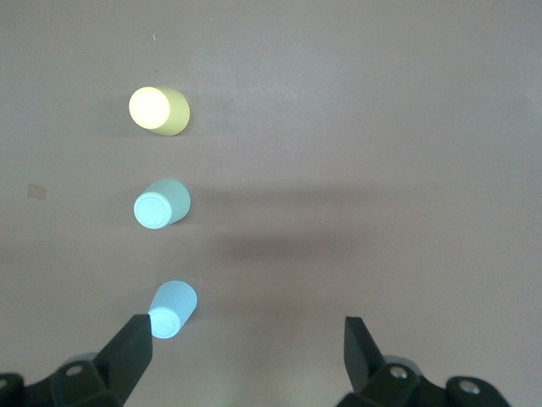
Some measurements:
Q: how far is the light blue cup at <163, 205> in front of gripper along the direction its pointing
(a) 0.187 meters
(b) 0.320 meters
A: (b) 0.320 meters
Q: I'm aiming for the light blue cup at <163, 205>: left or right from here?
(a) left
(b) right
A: (a) left
